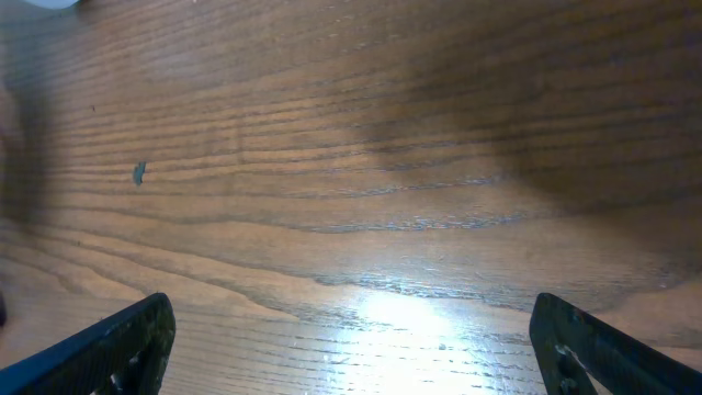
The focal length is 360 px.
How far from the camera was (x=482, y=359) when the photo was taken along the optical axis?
150mm

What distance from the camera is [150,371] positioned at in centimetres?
8.9

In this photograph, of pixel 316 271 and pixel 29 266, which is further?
pixel 29 266

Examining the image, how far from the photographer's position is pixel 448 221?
15.3 cm

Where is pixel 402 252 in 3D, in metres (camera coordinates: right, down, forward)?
(0.025, 0.026, 0.162)

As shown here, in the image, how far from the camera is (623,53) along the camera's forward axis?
0.13 meters

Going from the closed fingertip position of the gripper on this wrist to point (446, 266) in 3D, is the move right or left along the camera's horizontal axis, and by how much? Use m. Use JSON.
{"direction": "right", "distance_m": 0.043}

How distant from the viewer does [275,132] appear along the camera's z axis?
18.6cm

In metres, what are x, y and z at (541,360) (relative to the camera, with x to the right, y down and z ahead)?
(0.048, 0.041, 0.088)

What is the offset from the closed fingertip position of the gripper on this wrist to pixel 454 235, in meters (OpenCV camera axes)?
(0.046, -0.018, 0.058)

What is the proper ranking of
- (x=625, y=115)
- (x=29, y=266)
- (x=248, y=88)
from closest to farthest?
1. (x=625, y=115)
2. (x=248, y=88)
3. (x=29, y=266)

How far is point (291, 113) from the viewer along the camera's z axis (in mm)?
182

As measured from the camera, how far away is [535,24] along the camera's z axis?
137mm

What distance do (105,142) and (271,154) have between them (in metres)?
0.14

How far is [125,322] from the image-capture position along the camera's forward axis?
3.17 inches

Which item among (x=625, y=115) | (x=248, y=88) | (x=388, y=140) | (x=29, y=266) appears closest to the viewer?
(x=625, y=115)

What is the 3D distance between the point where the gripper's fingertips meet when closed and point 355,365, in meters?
0.09

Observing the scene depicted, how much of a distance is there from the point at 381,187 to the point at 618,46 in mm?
103

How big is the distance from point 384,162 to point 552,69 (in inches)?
2.98

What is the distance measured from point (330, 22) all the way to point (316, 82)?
29mm

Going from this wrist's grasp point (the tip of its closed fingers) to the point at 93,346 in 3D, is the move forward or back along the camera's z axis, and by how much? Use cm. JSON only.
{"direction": "back", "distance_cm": 2.3}

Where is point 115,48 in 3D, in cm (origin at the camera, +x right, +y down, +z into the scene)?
(-15.3, -9.7, 23.2)

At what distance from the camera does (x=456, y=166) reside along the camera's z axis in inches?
5.95

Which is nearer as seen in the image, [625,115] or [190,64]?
[625,115]

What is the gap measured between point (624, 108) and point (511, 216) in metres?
0.06

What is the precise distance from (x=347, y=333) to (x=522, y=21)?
15.7 centimetres

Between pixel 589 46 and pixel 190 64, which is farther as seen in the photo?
pixel 190 64
